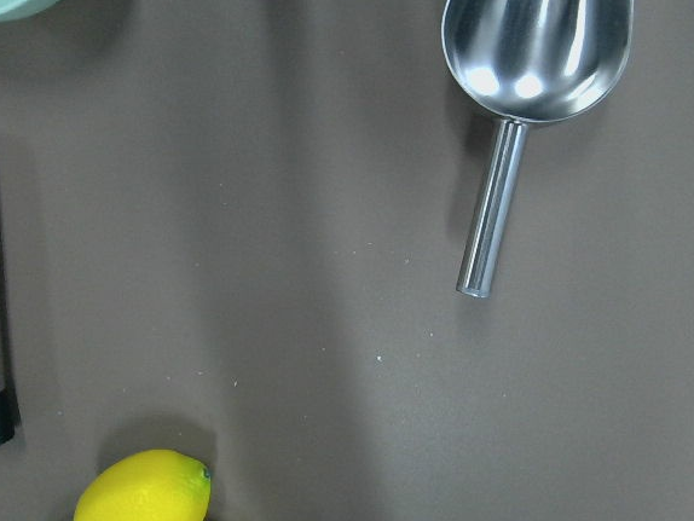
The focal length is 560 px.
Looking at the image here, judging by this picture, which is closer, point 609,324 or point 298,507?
point 609,324

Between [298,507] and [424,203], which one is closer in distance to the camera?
[424,203]

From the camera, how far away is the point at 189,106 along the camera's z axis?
35.7 centimetres

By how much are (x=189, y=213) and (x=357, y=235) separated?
0.363 ft

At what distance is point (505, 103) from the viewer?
30.9 centimetres

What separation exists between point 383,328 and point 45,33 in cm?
28.9

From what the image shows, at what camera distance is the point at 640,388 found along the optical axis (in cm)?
35.6

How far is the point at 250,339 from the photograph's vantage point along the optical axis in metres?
0.375

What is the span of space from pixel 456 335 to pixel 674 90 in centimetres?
19.9

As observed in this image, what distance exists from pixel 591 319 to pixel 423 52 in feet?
0.649

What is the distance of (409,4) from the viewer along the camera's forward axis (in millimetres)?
336

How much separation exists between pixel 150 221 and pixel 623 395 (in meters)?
0.327

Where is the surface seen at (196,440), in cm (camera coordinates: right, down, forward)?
(-10.3, 12.4, 38.8)

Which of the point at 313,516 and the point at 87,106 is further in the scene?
the point at 313,516

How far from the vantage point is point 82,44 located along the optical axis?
0.357 meters

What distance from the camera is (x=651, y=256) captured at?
0.344 meters

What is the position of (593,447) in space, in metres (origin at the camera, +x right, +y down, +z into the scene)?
(0.161, 0.122, 0.364)

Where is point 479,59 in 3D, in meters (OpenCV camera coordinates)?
(0.074, -0.113, 0.310)

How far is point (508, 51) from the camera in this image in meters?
0.313

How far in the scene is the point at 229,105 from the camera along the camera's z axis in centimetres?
35.4

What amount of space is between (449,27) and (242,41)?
5.14 inches
